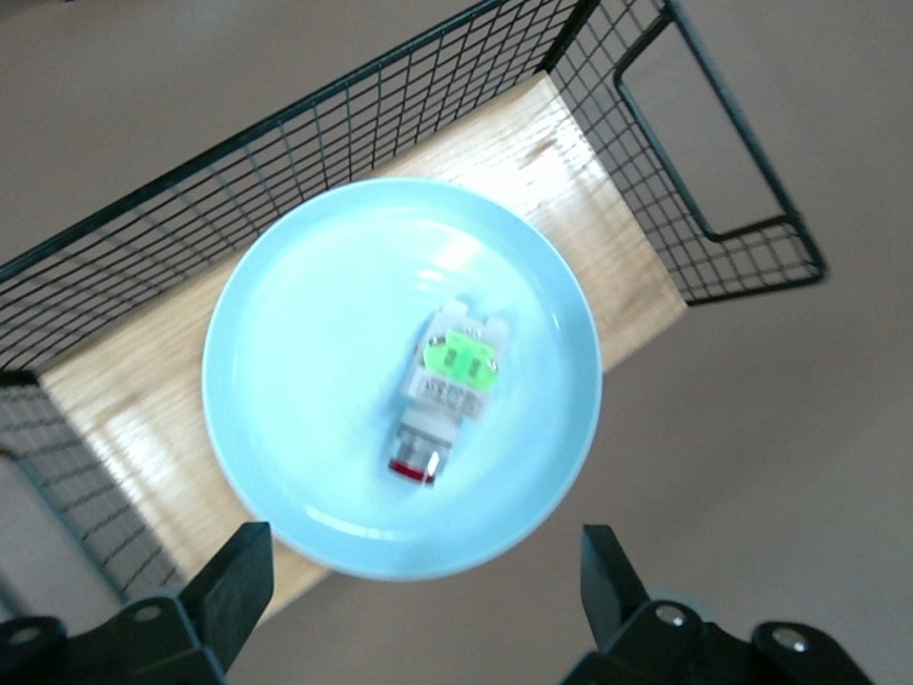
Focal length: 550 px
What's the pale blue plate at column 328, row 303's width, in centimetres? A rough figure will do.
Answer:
18 cm
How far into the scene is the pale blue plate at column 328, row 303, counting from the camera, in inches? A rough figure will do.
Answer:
10 in
